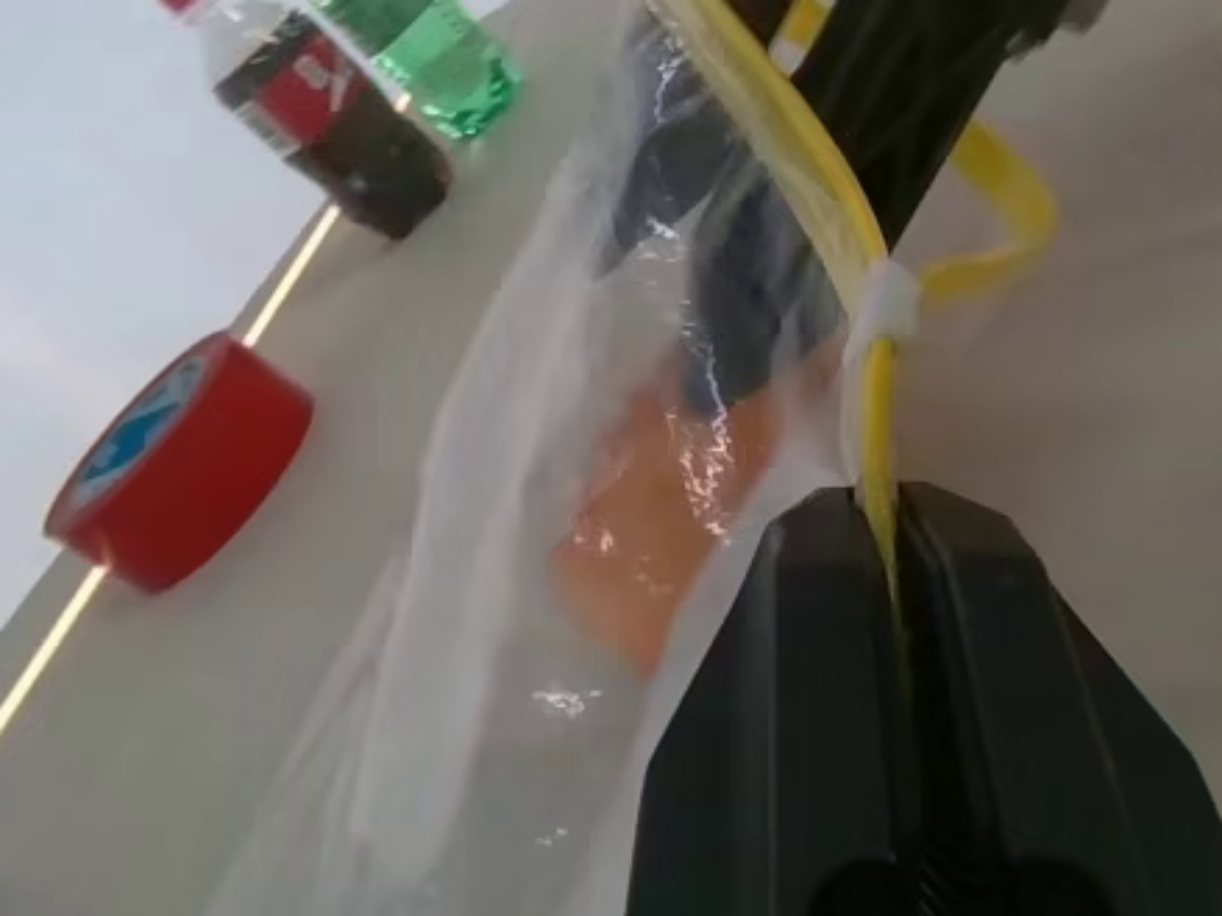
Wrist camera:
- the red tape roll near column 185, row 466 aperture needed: 4.3 in.
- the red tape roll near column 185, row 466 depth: 18.6 in.
